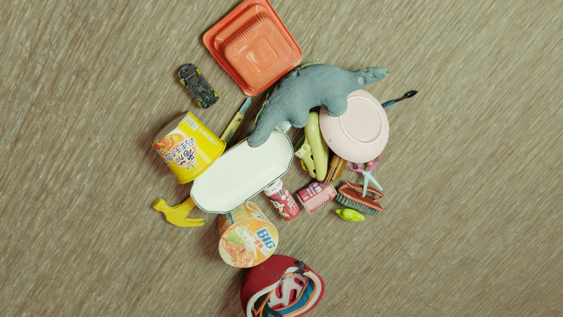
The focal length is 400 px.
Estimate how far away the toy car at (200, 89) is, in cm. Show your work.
Edge pixels: (182, 66), (211, 105)
Real size parallel to the image plane ≈ 10.7 cm
Size in the image = √((211 - 182)² + (105 - 66)²) = 49 px
Depth = focal length · real size / size in the image = 400 · 10.7 / 49 = 87.3 cm
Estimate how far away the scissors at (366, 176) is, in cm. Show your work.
Edge pixels: (356, 162), (363, 197)
Real size parallel to the image plane ≈ 9.6 cm
Size in the image = √((363 - 356)² + (197 - 162)²) = 36 px
Depth = focal length · real size / size in the image = 400 · 9.6 / 36 = 106.7 cm
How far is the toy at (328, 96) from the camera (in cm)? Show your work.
Edge pixels: (256, 120), (388, 70)
Real size parallel to the image plane ≈ 31.7 cm
Size in the image = √((388 - 256)² + (120 - 70)²) = 141 px
Depth = focal length · real size / size in the image = 400 · 31.7 / 141 = 89.9 cm
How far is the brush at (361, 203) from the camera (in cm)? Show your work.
Edge pixels: (337, 193), (383, 208)
Real size parallel to the image plane ≈ 13.5 cm
Size in the image = √((383 - 337)² + (208 - 193)²) = 48 px
Depth = focal length · real size / size in the image = 400 · 13.5 / 48 = 112.5 cm
